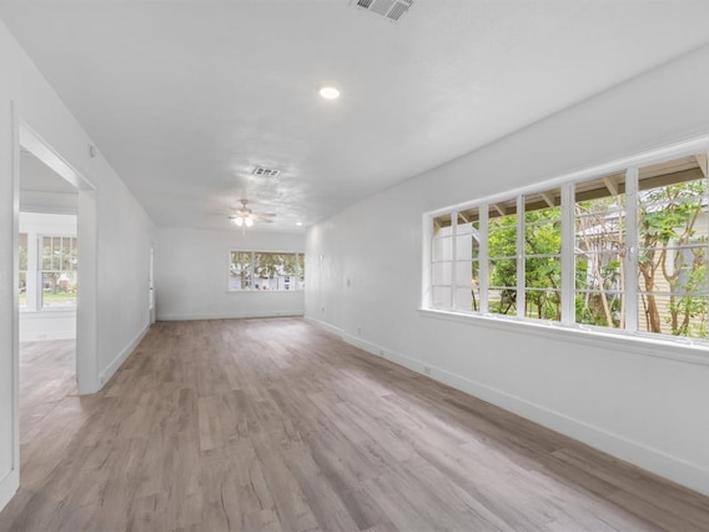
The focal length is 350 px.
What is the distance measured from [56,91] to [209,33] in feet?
5.01

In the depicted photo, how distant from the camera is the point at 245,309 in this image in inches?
412

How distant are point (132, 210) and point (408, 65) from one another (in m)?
5.49

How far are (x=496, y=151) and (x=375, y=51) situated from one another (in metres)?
1.93

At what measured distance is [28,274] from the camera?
656 cm

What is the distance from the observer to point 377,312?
5825mm

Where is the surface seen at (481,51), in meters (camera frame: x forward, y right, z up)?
(2.18, 0.79, 1.34)

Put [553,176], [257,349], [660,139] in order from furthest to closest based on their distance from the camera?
[257,349], [553,176], [660,139]

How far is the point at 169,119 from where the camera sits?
3.06m

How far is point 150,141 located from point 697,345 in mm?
4862

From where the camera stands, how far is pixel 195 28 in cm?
196

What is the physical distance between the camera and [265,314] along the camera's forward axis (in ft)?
34.8

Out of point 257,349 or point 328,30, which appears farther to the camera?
point 257,349

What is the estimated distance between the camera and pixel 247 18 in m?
1.89

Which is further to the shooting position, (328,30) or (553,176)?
(553,176)

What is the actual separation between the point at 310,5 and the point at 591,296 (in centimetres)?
294

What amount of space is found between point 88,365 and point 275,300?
23.1 feet

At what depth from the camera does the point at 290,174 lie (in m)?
4.75

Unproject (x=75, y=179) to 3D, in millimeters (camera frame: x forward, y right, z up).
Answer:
(3301, -2672, 830)

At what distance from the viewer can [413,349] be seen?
4818 millimetres

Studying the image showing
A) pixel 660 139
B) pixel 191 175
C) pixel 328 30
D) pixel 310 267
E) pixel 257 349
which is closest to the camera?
pixel 328 30

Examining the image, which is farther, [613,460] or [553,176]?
[553,176]

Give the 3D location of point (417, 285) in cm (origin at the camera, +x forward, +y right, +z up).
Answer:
(480, 86, -27)
